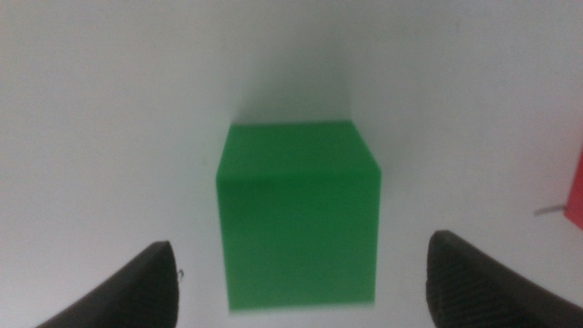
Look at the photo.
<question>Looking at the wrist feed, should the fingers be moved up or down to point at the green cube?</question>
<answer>Up.</answer>
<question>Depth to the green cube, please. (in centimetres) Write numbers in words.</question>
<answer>Twelve centimetres.</answer>
